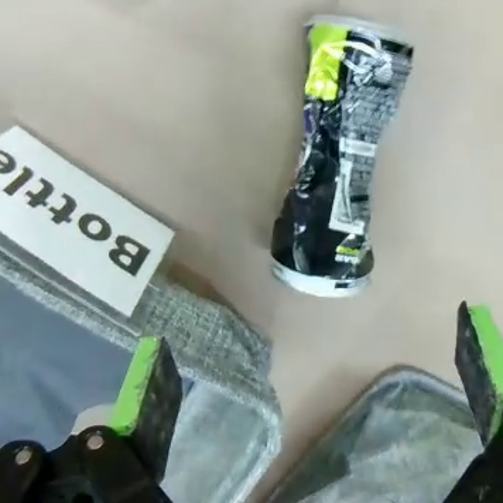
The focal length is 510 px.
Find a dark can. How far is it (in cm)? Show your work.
Pixel: (339, 168)
Endpoints: (318, 295), (362, 21)
Size in pixels = √((362 - 318)² + (295 - 21)²) = 278 px
True size ≈ 13.0 cm
Depth = focal length · true size / size in pixels = 510 · 13.0 / 278 = 23.8 cm
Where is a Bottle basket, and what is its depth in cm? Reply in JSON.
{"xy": [208, 329], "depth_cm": 24.9}
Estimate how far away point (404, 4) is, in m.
0.269
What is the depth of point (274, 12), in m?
0.262
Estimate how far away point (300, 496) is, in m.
0.284
